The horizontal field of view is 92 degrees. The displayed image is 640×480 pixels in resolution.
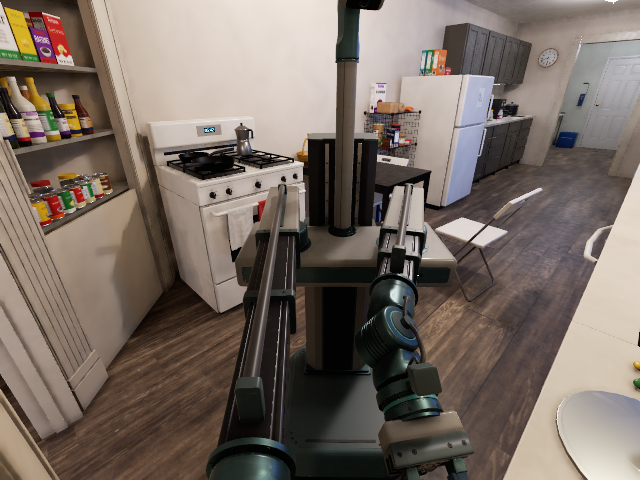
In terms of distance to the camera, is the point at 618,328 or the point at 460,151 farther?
the point at 460,151

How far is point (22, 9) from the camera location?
151.6 centimetres

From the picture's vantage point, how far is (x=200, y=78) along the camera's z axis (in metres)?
2.178

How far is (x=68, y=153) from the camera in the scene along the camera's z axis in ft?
5.918

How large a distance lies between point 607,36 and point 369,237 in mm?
6800

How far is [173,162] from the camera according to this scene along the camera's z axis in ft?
6.836

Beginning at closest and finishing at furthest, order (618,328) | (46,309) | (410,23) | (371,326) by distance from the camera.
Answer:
1. (371,326)
2. (618,328)
3. (46,309)
4. (410,23)

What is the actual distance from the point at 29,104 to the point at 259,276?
152.1cm

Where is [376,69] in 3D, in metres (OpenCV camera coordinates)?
(0.623, -1.879, 3.409)

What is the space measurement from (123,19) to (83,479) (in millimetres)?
2294

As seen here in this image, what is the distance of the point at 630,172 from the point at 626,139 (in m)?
0.561

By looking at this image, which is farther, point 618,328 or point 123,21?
point 123,21

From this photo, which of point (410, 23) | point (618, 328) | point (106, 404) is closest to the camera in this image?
point (618, 328)

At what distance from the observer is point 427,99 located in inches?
138.90

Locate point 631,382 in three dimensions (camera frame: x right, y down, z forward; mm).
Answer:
(517, 236, 513)

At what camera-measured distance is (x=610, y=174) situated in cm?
541.1

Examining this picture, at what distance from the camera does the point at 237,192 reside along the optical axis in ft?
6.028

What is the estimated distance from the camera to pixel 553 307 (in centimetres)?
213.6

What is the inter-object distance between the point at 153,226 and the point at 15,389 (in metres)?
1.144

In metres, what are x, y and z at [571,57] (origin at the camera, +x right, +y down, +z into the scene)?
(4.319, -3.134, 5.312)

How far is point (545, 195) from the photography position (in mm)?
4408

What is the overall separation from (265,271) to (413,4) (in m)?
4.257

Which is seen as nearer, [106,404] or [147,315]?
[106,404]
